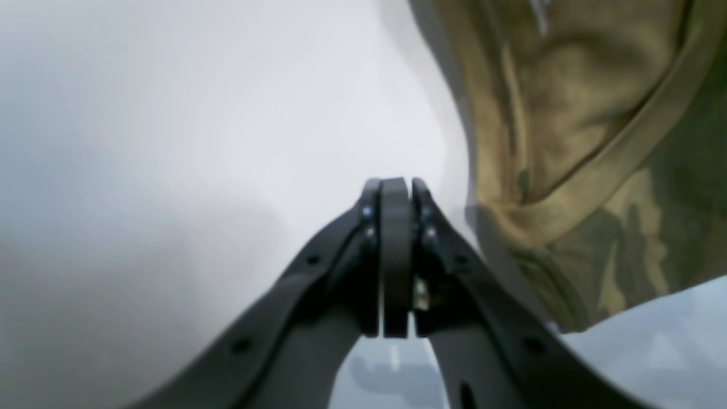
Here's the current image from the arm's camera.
point [624, 382] range from camera:
13.7 cm
point [689, 397] range from camera:
13.2 cm
point [196, 144] range from camera:
18.2 cm
point [166, 52] range from camera:
18.6 cm
point [250, 141] range from camera:
17.6 cm
point [389, 22] range from camera:
16.3 cm
